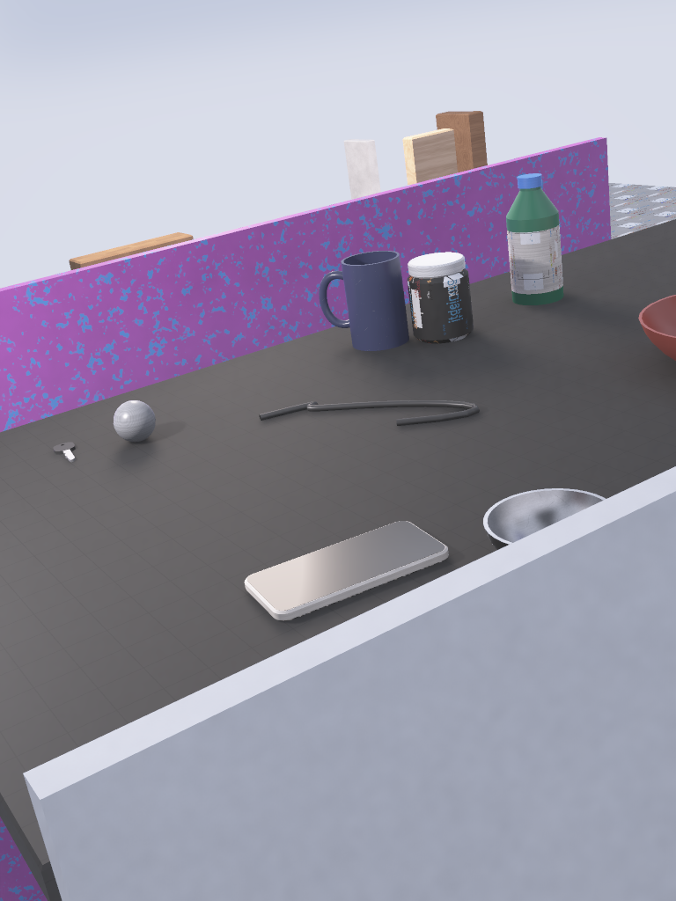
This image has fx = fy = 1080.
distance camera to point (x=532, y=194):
1.34 m
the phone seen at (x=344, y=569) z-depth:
0.79 m
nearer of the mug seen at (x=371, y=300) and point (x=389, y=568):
point (x=389, y=568)
